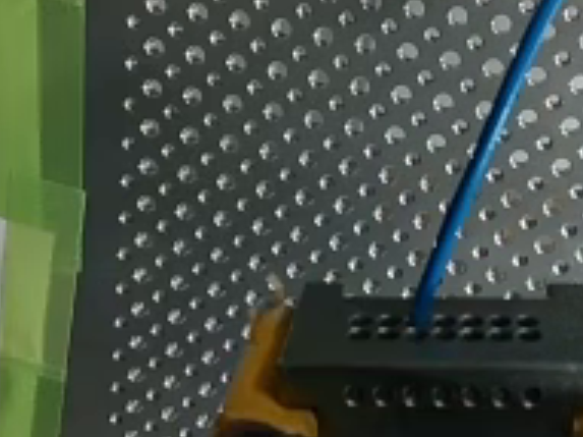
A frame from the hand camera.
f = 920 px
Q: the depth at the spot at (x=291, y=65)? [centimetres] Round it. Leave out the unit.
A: 44
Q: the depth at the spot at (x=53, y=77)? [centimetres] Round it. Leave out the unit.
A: 47
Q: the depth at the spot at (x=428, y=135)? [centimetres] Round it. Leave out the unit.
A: 43
